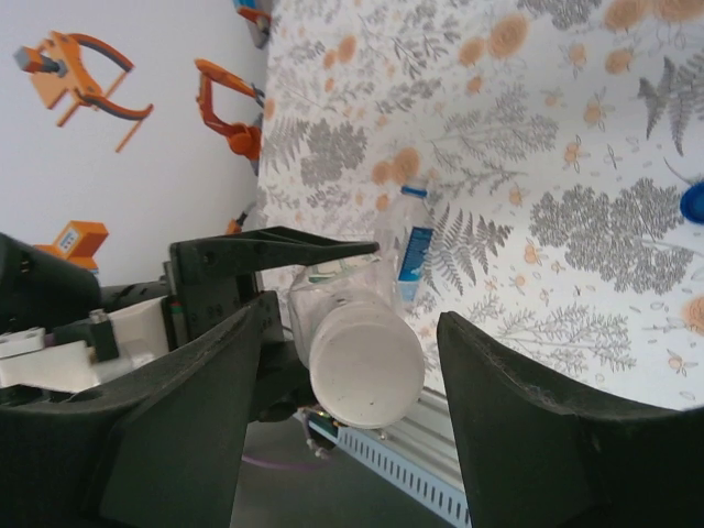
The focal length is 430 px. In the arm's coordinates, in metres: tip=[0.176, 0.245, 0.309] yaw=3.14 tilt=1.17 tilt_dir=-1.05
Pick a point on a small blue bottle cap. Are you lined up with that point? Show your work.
Small blue bottle cap: pixel (688, 206)
Where the gripper would land if it went straight down: (349, 317)
Gap right in the image: about 0.035 m
Gap up in the image: about 0.071 m
Image right, in the arm's axes = (cos(yaw), sin(yaw)) = (cos(3.14), sin(3.14)) = (-1.000, 0.002)
Image up, in the arm's axes = (-sin(yaw), cos(yaw)) = (-0.002, -1.000)
Move = gap right * image right + gap up * image up = 0.035 * (-1.000, 0.002) + 0.071 * (-0.002, -1.000) = (-0.035, -0.071) m
Target = tip + move = (0.176, 0.245) + (-0.035, -0.071) = (0.141, 0.174) m
Distance to move = sqrt((-0.035)^2 + (-0.071)^2) = 0.079 m
Lined up (within 0.02 m)? 0.079 >= 0.02, so no
